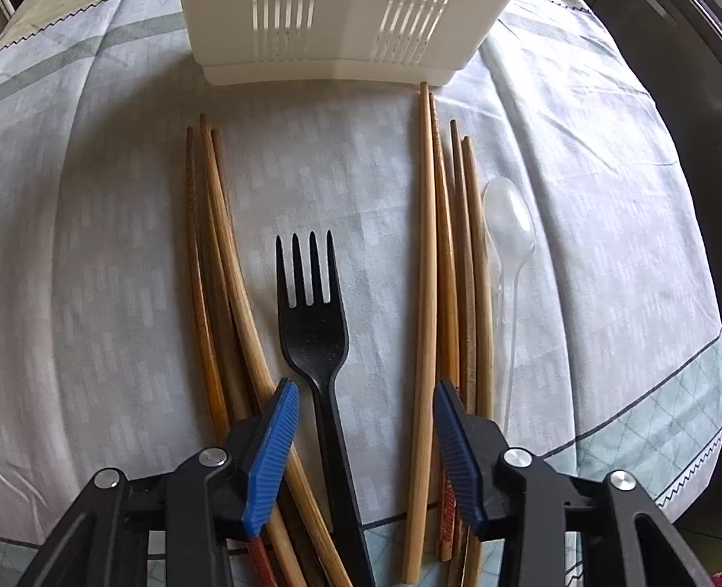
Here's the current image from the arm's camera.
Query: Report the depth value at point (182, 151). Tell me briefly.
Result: The estimated depth of point (182, 151) from the camera is 143 millimetres.
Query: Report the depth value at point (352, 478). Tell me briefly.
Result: The estimated depth of point (352, 478) from the camera is 133 millimetres.
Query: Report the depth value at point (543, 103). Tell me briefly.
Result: The estimated depth of point (543, 103) from the camera is 189 millimetres.
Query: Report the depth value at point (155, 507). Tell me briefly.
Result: The estimated depth of point (155, 507) from the camera is 62 millimetres.
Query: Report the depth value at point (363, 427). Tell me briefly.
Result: The estimated depth of point (363, 427) from the camera is 137 millimetres.
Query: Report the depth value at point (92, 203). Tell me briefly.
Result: The estimated depth of point (92, 203) from the camera is 131 millimetres.
